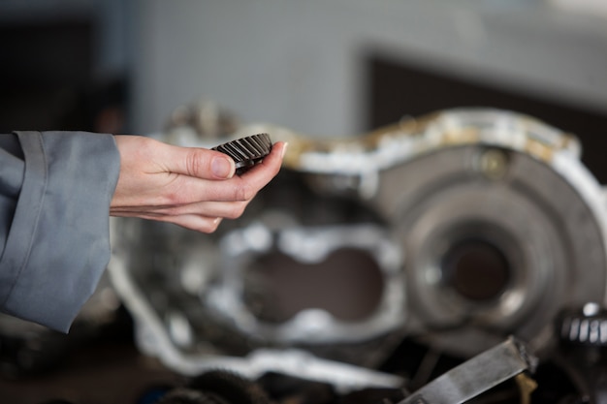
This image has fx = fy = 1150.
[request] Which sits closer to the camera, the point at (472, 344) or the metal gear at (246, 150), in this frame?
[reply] metal gear at (246, 150)
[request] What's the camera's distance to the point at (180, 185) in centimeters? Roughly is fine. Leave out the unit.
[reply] 104
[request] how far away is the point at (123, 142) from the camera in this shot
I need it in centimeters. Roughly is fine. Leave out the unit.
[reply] 102
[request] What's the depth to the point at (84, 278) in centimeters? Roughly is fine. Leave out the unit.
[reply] 100
